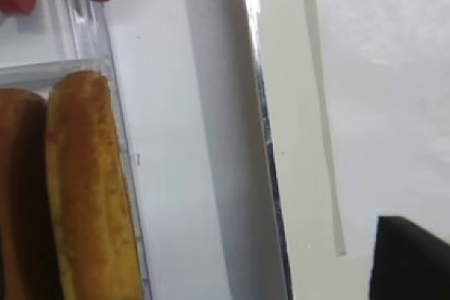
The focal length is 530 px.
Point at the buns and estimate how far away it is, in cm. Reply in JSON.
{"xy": [92, 244], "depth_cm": 11.9}
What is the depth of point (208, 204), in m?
0.235
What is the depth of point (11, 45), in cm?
22.0
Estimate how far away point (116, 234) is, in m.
0.122
